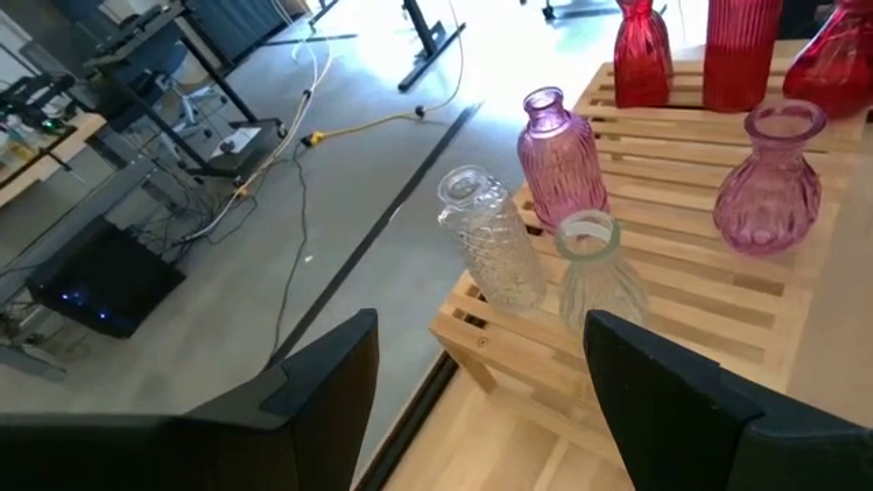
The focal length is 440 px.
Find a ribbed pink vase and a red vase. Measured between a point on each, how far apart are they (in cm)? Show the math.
Ribbed pink vase: pixel (555, 138), depth ≈ 33.5 cm
Red vase: pixel (828, 79), depth ≈ 35.2 cm
Offset in the image plane ≈ 23.1 cm
Depth offset = 35.2 - 33.5 = 1.7 cm
Distance = √(offset in the image plane² + depth offset²) = √(23.1² + 1.7²) = 23.2 cm
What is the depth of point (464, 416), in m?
0.508
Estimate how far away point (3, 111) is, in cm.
228.3
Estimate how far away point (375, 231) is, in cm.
213.5
